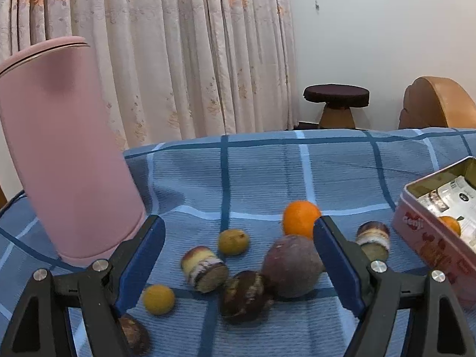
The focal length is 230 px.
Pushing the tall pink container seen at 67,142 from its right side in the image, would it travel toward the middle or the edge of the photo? The edge
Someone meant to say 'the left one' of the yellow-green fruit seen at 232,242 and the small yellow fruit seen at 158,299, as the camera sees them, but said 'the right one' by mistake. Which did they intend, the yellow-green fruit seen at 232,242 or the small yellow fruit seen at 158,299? The small yellow fruit
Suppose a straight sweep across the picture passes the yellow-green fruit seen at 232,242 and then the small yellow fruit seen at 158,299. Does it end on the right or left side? Left
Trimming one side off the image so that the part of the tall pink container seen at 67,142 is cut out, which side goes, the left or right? Left
